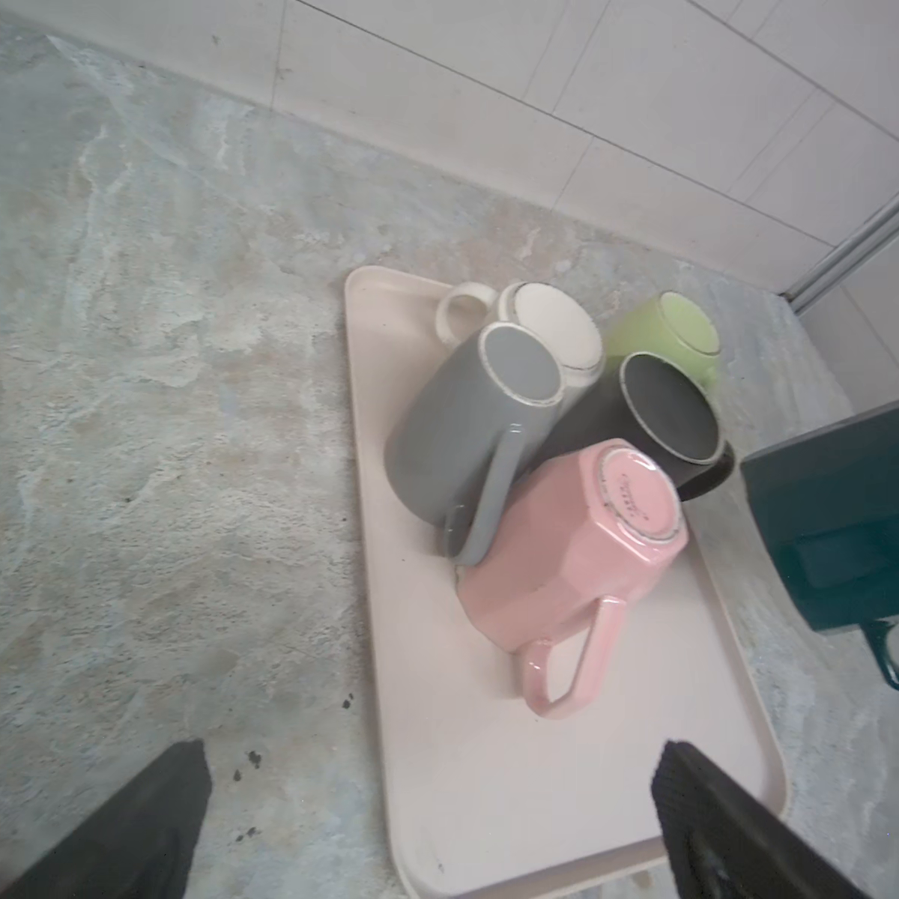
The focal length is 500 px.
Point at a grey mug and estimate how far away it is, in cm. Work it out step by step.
Position in the image: (479, 419)
Edge pixels: (424, 520), (524, 329)
Apparent span = √((524 - 424)² + (520 - 329)²) = 216 px
Real span ≈ 12.0 cm
Depth = focal length · real span / apparent span = 500 · 12.0 / 216 = 27.8 cm
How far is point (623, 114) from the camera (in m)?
0.543
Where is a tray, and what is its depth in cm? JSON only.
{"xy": [518, 797], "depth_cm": 25.7}
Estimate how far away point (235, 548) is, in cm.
26.1
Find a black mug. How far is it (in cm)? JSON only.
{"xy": [643, 404], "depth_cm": 29.5}
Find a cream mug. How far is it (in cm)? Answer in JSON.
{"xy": [528, 304], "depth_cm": 32.1}
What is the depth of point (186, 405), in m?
0.288
